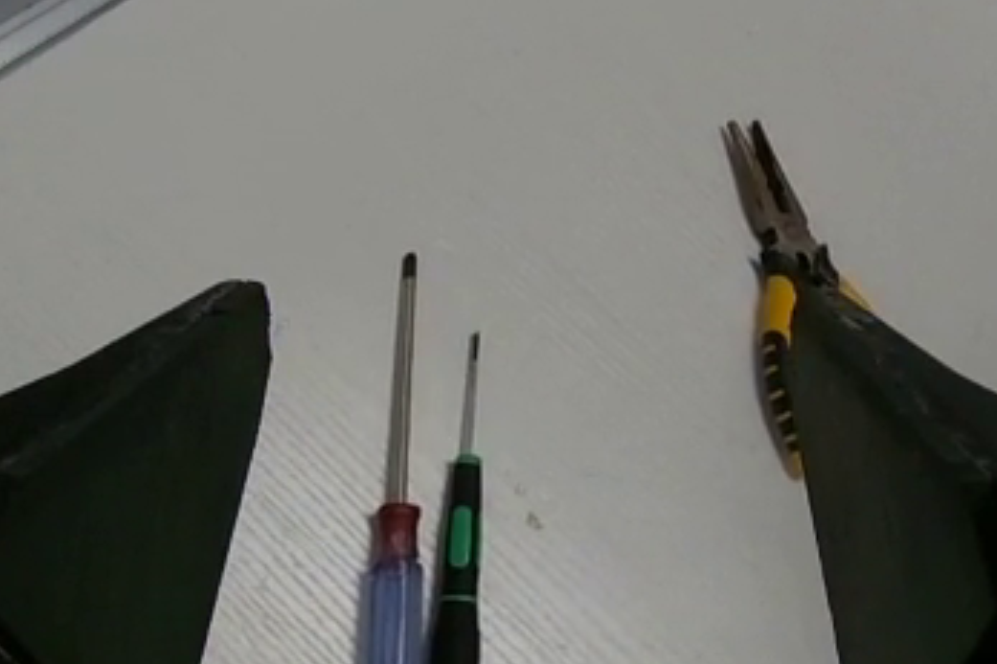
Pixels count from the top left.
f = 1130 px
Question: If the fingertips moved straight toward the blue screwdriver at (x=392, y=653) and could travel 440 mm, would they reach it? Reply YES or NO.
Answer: YES

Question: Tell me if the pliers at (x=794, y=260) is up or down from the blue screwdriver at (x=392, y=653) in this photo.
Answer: up

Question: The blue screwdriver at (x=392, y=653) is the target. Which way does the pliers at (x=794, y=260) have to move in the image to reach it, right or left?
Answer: left

